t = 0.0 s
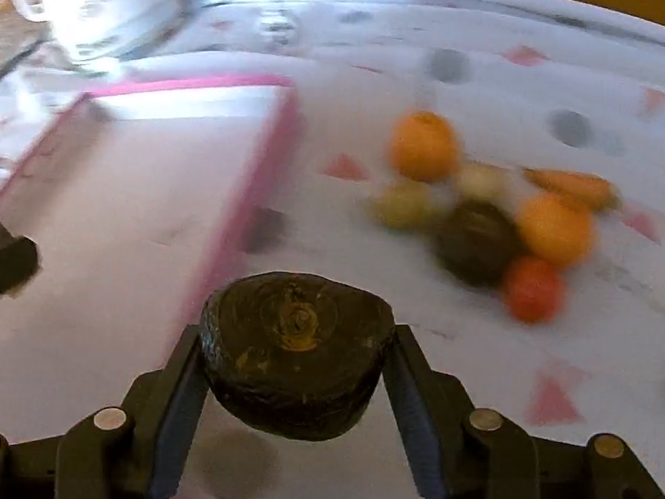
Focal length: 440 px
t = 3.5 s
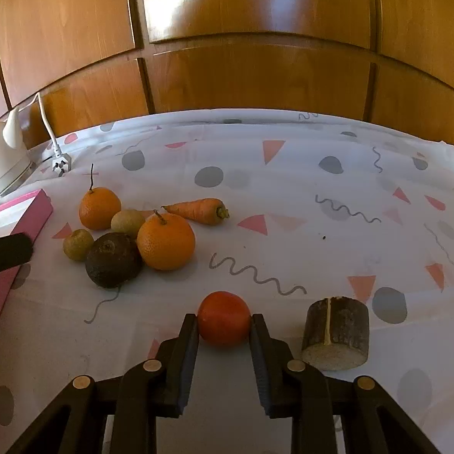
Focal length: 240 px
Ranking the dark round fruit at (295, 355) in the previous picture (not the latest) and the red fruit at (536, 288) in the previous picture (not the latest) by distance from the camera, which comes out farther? The red fruit
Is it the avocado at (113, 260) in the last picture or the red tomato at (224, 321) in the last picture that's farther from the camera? The avocado
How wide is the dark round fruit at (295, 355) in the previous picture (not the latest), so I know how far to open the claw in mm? 46mm
